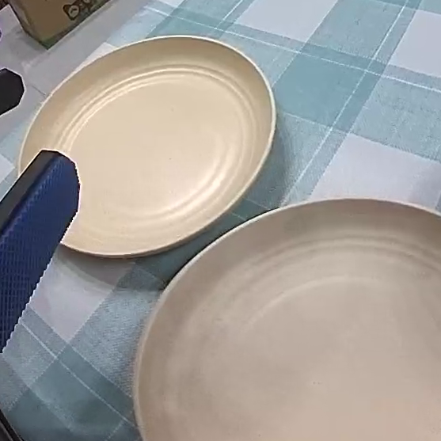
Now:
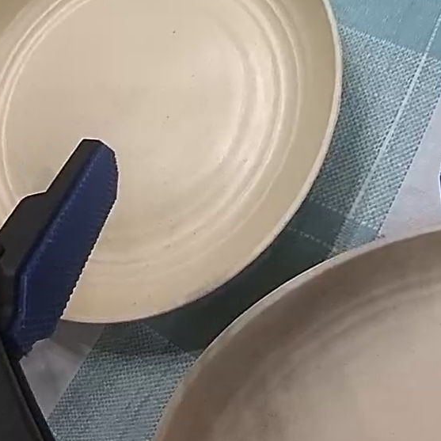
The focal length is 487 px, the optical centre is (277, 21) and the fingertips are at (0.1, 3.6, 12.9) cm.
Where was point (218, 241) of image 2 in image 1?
[192, 220]
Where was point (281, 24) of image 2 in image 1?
[246, 109]
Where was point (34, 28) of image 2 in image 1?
[86, 108]
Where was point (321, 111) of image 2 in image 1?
[260, 150]
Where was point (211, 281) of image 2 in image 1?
[180, 236]
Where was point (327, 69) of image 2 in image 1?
[265, 132]
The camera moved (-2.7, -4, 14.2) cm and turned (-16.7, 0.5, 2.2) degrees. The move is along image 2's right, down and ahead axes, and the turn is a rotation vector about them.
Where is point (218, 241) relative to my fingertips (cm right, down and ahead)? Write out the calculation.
Same point in image 1: (192, 220)
Lens distortion: noticeable, but triangulation still works here
Corrected for the turn = (192, 220) rotated by (16.7, -0.5, -2.2) degrees = (198, 71)
Disparity in y = 71 - 241 = -170 px
Pixels from centre = 71 - 21 = 50 px
Depth = (focal length * move down - pixels from centre * move ahead) / disparity = (487 * (-4) - 50 * 14.2) / (-170) = (-1948 - 710) / (-170) = -2658 / (-170) = 15.6 cm
Right of the camera ~ -2.1 cm
Down from the camera ~ 7.6 cm
From the fingertips = (right, down, depth) - fingertips = (-2.1, 7.6, 15.6) - (0.1, 3.6, 12.9) = (-2.2, 4.0, 2.7) cm
If I closed now, would that point be between the fingertips? no
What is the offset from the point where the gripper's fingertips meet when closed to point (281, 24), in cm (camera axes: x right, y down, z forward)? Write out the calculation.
Same point in image 1: (246, 109)
Lens distortion: small
Corrected for the turn = (246, 109) rotated by (16.7, -0.5, -2.2) degrees = (243, -33)
Disparity in y = -33 - 24 = -57 px
Pixels from centre = -33 - 21 = -54 px
Depth = (focal length * move down - pixels from centre * move ahead) / disparity = (487 * (-4) - (-54) * 14.2) / (-57) = (-1948 - (-766.8)) / (-57) = -1181.2 / (-57) = 20.7 cm
Right of the camera = (x - centre x) * depth / focal length = (281 - 277) * 20.7 / 487 = 0.2 cm
Down from the camera = (y - centre y) * depth / focal length = (24 - 21) * 20.7 / 487 = 0.1 cm
From the fingertips = (right, down, depth) - fingertips = (0.2, 0.1, 20.7) - (0.1, 3.6, 12.9) = (0.1, -3.5, 7.8) cm
If I closed now, would that point be between the fingertips? no
